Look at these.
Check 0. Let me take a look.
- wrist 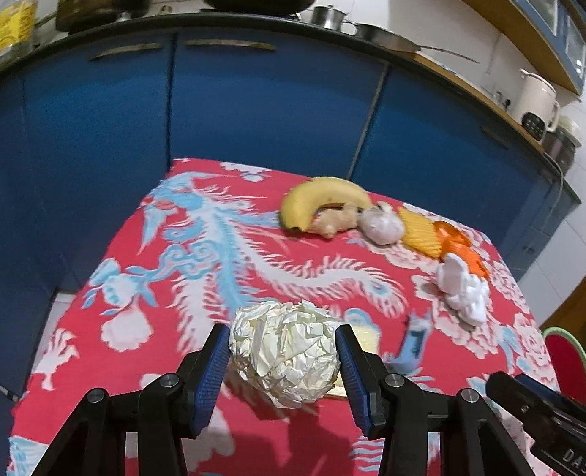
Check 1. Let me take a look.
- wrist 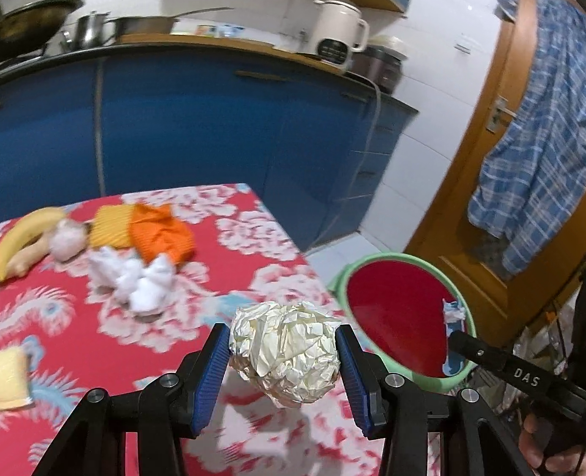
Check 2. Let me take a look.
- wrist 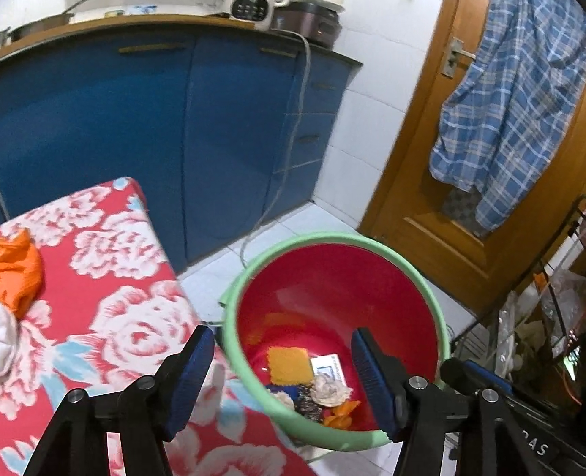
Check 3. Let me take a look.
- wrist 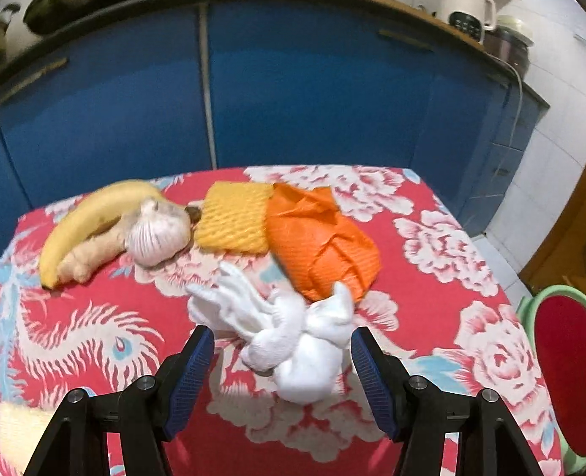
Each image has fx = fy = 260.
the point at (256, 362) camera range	11.2 cm
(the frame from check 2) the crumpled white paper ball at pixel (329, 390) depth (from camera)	34.5 cm
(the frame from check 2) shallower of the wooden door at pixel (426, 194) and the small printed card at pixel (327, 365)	the small printed card
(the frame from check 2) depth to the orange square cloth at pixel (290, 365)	40.5 cm
